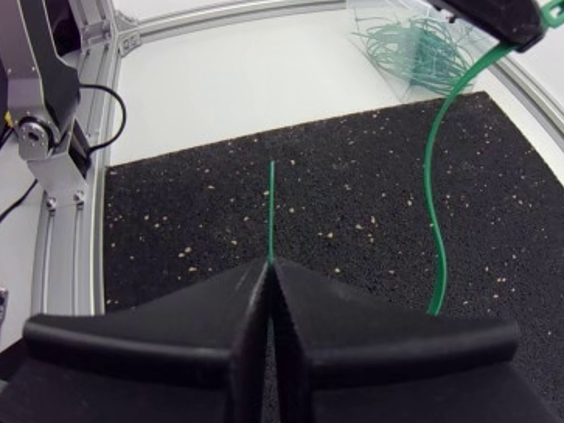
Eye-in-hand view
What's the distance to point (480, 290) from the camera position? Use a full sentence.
From the lens, point (480, 290) is about 31.7 centimeters away.
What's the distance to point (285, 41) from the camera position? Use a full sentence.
From the lens, point (285, 41) is about 59.4 centimeters away.
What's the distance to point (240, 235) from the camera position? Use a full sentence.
From the lens, point (240, 235) is about 36.3 centimeters away.
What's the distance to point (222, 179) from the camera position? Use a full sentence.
From the lens, point (222, 179) is about 40.3 centimeters away.
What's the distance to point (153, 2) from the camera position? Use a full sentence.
From the lens, point (153, 2) is about 58.7 centimeters away.
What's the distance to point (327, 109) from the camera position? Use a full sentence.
From the lens, point (327, 109) is about 48.0 centimeters away.
